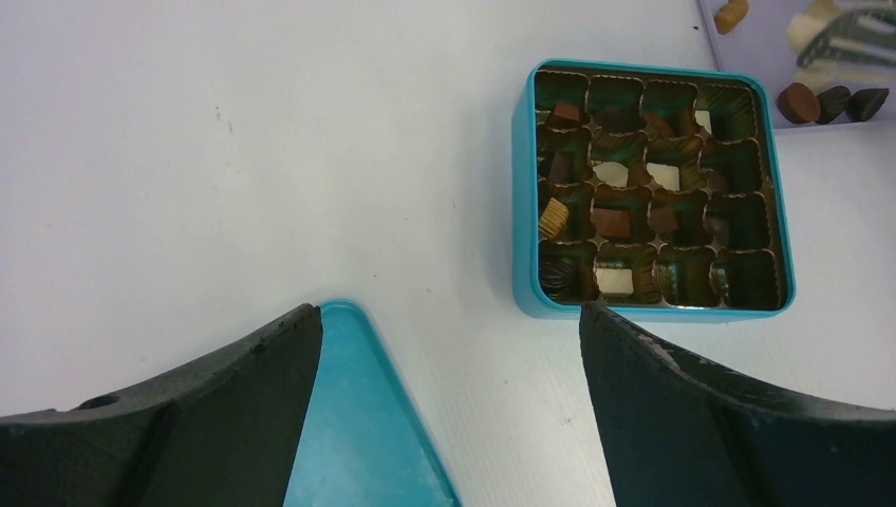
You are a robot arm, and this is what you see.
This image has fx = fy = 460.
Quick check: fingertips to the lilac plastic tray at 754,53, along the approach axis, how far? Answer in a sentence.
Along the tool axis, the lilac plastic tray at 754,53 sits beyond the tool tip by 32.0 cm.
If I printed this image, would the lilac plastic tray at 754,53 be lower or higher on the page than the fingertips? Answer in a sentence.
In the image, the lilac plastic tray at 754,53 appears higher than the fingertips.
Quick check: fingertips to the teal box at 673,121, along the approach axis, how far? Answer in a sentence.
Along the tool axis, the teal box at 673,121 sits beyond the tool tip by 22.9 cm.
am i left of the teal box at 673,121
Yes
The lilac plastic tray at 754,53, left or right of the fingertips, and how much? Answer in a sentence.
Laterally, the lilac plastic tray at 754,53 lies away from the gripper tips by 27.6 cm right.
